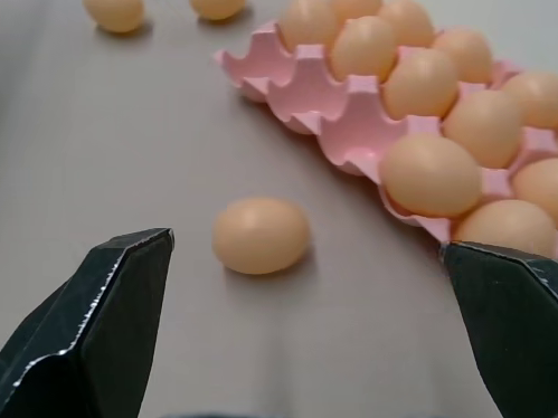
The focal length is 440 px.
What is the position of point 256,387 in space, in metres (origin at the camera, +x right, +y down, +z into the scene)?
(-0.010, 0.079, 0.192)

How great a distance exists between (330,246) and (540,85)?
0.149 m

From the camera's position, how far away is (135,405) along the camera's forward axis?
0.074 metres

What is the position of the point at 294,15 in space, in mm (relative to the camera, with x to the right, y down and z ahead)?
(10, -129, 298)

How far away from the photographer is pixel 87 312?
60 millimetres

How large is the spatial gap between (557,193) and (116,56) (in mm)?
305

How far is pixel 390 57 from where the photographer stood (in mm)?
272

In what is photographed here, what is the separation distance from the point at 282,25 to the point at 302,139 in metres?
0.082

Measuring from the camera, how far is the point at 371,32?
0.886ft

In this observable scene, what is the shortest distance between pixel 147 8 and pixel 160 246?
34.7cm

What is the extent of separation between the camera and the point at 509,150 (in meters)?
0.231

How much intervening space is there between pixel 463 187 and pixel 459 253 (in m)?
0.123

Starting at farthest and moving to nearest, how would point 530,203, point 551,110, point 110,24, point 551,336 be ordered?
1. point 110,24
2. point 551,110
3. point 530,203
4. point 551,336

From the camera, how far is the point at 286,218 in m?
0.210

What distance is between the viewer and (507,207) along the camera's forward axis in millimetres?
203

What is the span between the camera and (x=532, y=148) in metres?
0.235

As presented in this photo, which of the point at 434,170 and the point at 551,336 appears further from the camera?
the point at 434,170

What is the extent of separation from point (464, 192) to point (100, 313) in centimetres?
18.5

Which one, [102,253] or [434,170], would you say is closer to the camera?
[102,253]

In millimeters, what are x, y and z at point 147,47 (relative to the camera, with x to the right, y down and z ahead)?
(-102, -125, 343)

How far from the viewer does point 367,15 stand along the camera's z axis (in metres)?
0.312

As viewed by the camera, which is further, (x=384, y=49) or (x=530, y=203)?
(x=384, y=49)

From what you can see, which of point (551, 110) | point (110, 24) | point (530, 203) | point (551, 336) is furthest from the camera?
point (110, 24)
